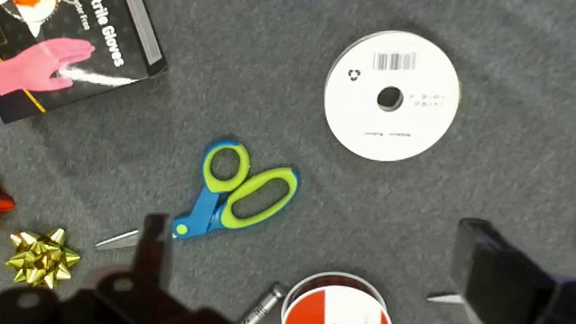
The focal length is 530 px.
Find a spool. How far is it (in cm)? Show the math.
Position in the image: (333, 307)
Endpoints: (282, 314), (387, 312)
Size in pixels = sqrt((387 - 282)**2 + (314 - 312)**2) = 105 px
Physical size ~ 9.3 cm
Depth = focal length * physical size / size in pixels = 530 * 9.3 / 105 = 46.9 cm
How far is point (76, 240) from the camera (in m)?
0.53
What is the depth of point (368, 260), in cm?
48.8
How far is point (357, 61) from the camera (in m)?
0.41
